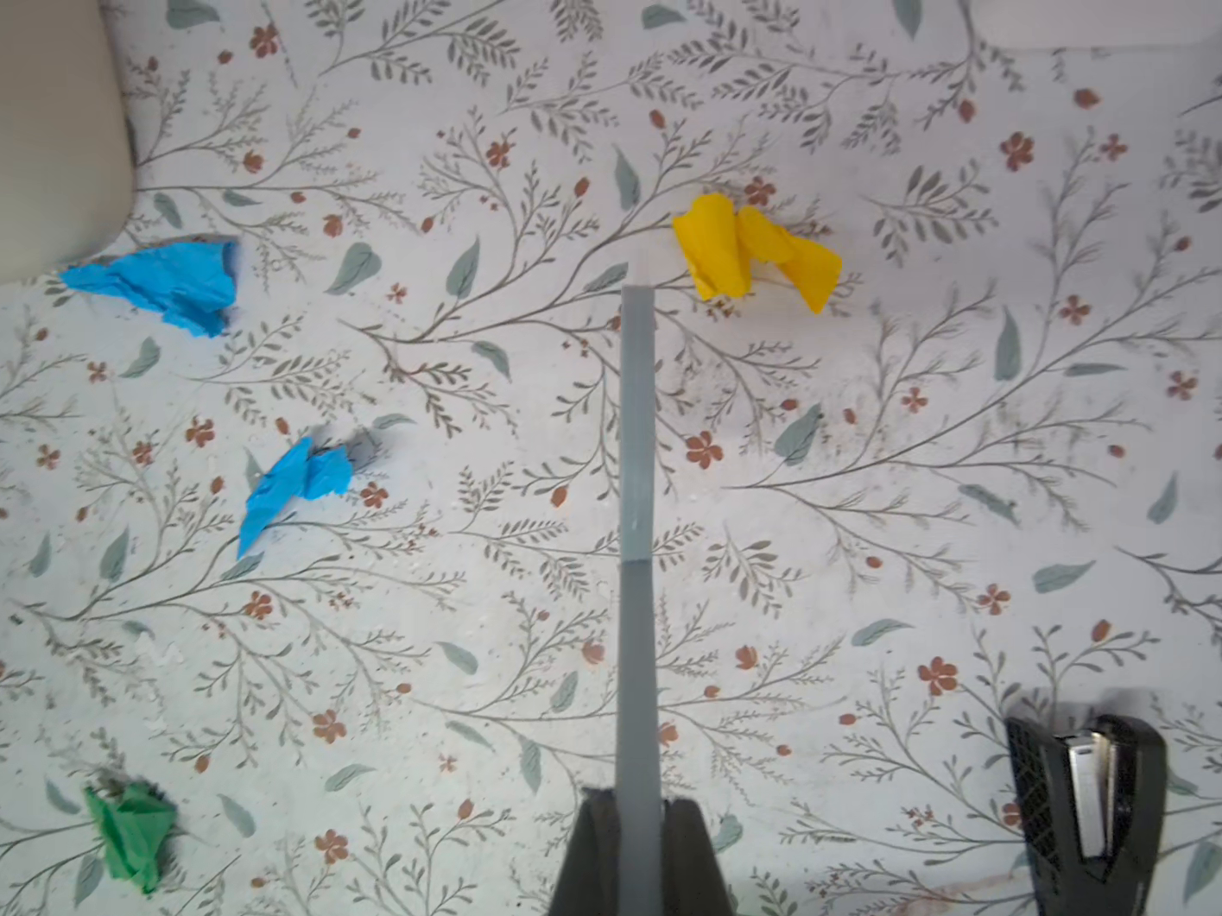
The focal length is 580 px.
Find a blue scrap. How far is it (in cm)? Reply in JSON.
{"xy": [174, 278], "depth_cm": 31.2}
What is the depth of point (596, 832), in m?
0.08
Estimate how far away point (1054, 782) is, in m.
0.27
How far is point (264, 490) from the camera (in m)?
0.32
